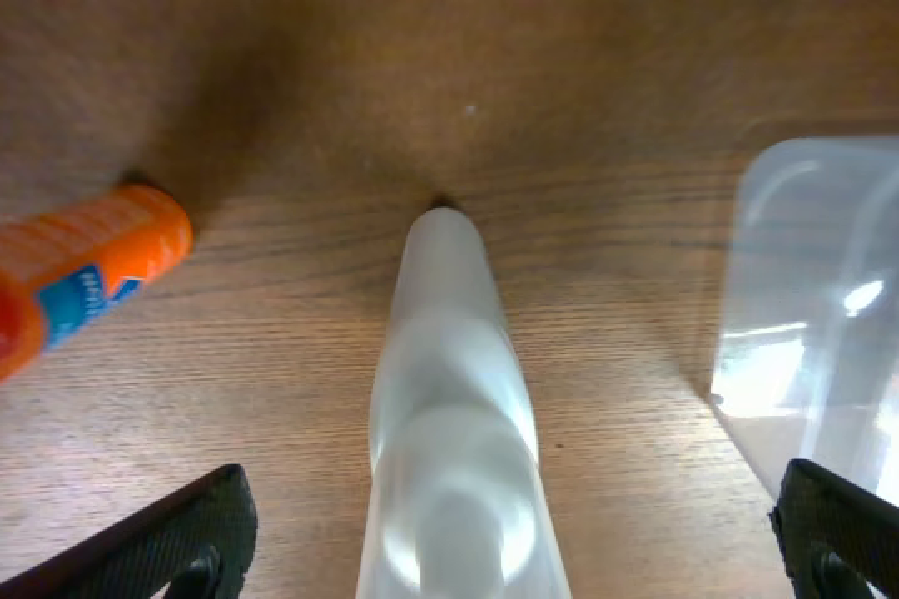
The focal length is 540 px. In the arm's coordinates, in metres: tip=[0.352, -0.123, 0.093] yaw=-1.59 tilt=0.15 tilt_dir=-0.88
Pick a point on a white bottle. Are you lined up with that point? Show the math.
White bottle: pixel (491, 546)
Where the gripper would land: (486, 296)
Error right in the image ≈ -0.005 m
Error up in the image ≈ 0.003 m
Image right, in the arm's axes = (cos(yaw), sin(yaw)) = (cos(-1.59), sin(-1.59)) = (-0.019, -1.000)
Image up, in the arm's axes = (-sin(yaw), cos(yaw)) = (1.000, -0.019)
Move = error right × image right + error up × image up = -0.005 × (-0.019, -1.000) + 0.003 × (1.000, -0.019) = (0.003, 0.005) m
Target = tip + move = (0.352, -0.123) + (0.003, 0.005) = (0.355, -0.118) m
Length of the move = √(0.003² + 0.005²) = 0.006 m
Lined up (within 0.02 m)? 0.006 < 0.02, so yes
